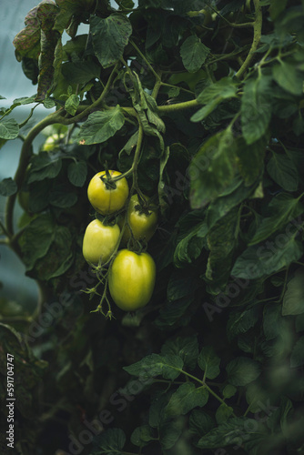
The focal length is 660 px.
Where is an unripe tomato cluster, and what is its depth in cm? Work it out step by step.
Pixel: (108, 237)
Edges: (105, 172), (136, 308)
Size in pixels = √((136 − 105)² + (308 − 172)²) = 139 px
True size ≈ 17.2 cm
Distance from the camera = focal length × true size ÷ size in pixels = 660 × 17.2 ÷ 139 = 81.7 cm
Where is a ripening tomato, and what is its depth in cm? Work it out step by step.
Pixel: (132, 279)
Edges: (128, 310), (134, 252)
Size in pixels = √((134 − 128)² + (310 − 252)²) = 58 px
True size ≈ 7.2 cm
Distance from the camera = focal length × true size ÷ size in pixels = 660 × 7.2 ÷ 58 = 81.9 cm
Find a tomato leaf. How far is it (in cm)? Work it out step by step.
Pixel: (212, 168)
Edges: (196, 207), (228, 130)
Size in pixels = √((228 − 196)² + (207 − 130)²) = 83 px
True size ≈ 8.3 cm
Distance from the camera = focal length × true size ÷ size in pixels = 660 × 8.3 ÷ 83 = 66.0 cm
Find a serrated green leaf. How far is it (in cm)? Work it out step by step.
Pixel: (221, 249)
Edges: (215, 291), (232, 208)
Size in pixels = √((232 − 215)² + (291 − 208)²) = 85 px
True size ≈ 9.3 cm
Distance from the camera = focal length × true size ÷ size in pixels = 660 × 9.3 ÷ 85 = 72.2 cm
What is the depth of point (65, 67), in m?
0.86
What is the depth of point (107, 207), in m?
0.80
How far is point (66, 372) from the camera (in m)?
1.10
